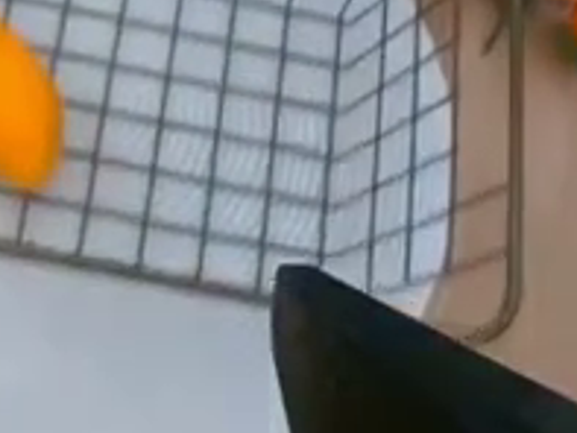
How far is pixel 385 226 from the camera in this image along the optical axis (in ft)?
1.605

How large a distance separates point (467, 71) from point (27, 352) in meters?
0.276

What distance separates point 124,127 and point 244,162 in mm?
61

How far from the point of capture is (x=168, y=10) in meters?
0.484

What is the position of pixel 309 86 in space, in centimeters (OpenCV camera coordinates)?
(0.8, -6.7, 49.8)

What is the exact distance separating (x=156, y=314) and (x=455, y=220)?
16.2cm

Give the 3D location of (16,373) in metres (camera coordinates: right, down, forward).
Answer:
(-0.119, 0.069, 0.406)

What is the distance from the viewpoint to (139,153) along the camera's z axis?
1.498 feet

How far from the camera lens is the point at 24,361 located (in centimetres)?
40.9

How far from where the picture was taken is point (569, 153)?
1.772 feet

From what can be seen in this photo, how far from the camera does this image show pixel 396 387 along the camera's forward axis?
0.081 m

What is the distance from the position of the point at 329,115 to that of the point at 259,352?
0.419ft

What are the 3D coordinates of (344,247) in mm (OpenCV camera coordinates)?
(23, 14, 478)

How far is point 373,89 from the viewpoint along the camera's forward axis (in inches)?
20.07

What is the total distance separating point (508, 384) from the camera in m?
0.080

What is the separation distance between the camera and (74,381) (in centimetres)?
41.5
